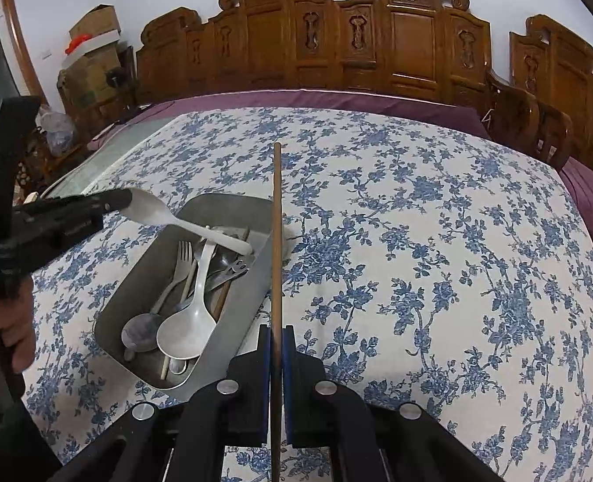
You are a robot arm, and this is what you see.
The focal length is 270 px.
camera range to the metal spoon at pixel 141,327 = 0.226m
the blue-flowered cloth at pixel 431,244 ↔ the fork at pixel 179,266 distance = 0.297m
true distance the metal spoon at pixel 141,327 to the wooden chopstick at pixel 276,253 = 0.179m
farther item, the metal tray at pixel 133,305 vs the wooden chopstick at pixel 276,253 = the metal tray
Distance (the metal tray at pixel 133,305, point 50,233) = 0.159m
distance from camera to point 367,399 = 0.184m
d(point 464,361, point 473,170) = 0.345m
